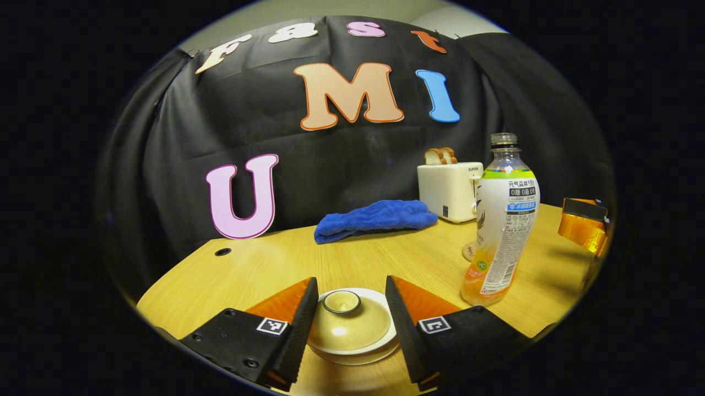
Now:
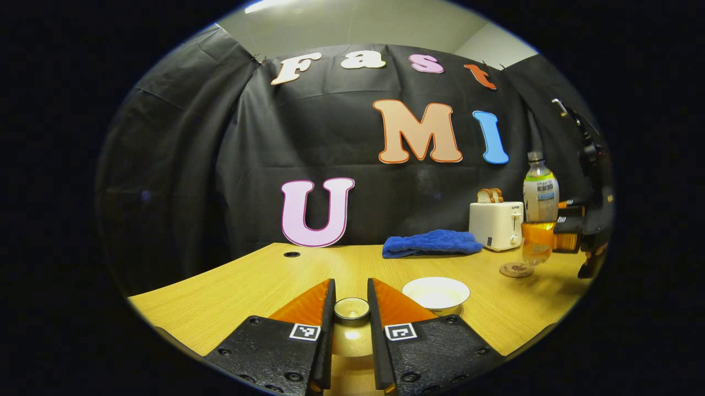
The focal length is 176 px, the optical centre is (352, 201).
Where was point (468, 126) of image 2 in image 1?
[411, 85]
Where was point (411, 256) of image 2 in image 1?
[349, 237]
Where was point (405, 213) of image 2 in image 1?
[340, 185]
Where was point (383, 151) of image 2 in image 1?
[306, 117]
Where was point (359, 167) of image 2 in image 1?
[282, 140]
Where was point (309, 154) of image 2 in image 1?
[228, 135]
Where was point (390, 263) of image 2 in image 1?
[324, 249]
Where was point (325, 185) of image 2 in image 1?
[247, 166]
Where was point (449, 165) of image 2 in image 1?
[388, 126]
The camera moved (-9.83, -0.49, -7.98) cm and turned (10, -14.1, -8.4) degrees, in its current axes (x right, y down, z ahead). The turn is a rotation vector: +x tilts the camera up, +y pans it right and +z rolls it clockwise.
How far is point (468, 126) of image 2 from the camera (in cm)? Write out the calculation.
In image 1: (411, 85)
Lens distortion: too large to triangulate
Depth by eye ≈ 60.5 cm
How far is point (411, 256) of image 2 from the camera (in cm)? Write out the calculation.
In image 1: (349, 237)
Lens distortion: too large to triangulate
Depth by eye ≈ 48.2 cm
